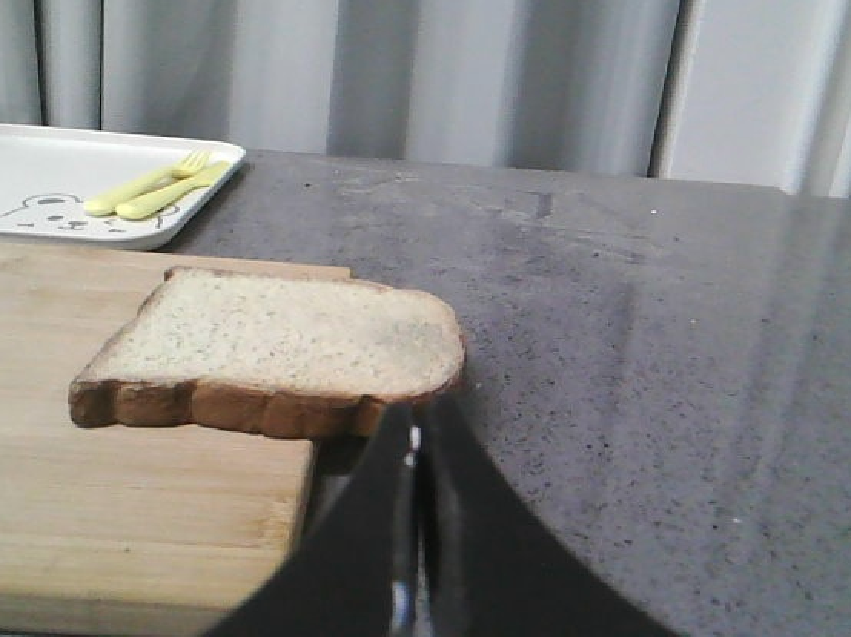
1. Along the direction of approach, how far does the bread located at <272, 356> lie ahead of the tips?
~159 millimetres
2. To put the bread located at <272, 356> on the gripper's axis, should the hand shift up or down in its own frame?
down
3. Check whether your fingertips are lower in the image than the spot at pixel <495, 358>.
yes
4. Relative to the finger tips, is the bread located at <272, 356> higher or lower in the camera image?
higher
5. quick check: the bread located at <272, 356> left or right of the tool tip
left
